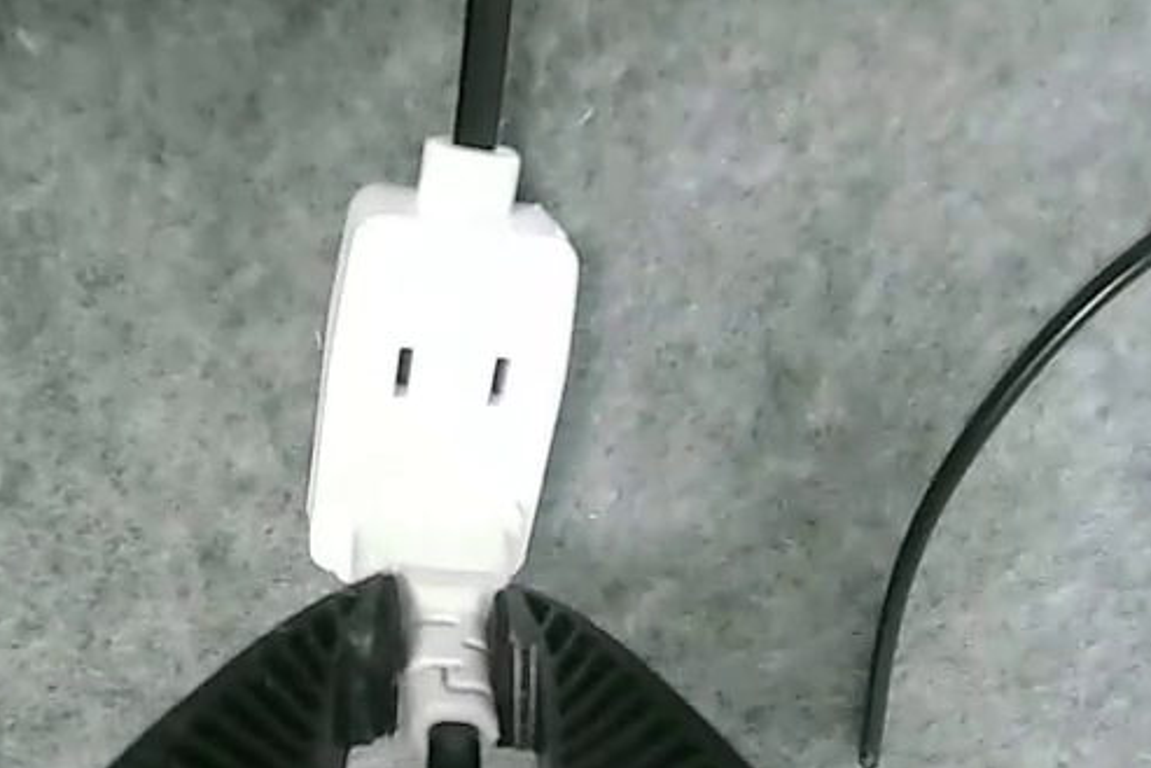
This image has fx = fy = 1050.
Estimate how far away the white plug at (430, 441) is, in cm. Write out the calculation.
Actual size ≈ 3.1 cm
Edge pixels: (318, 423), (546, 461)
Apparent size = √((546 − 318)² + (461 − 423)²) = 231 px
Depth = focal length × actual size / apparent size = 1050 × 3.1 / 231 = 14.1 cm
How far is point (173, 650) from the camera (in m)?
0.159
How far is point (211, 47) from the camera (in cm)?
13.1
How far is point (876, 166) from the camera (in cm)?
14.7
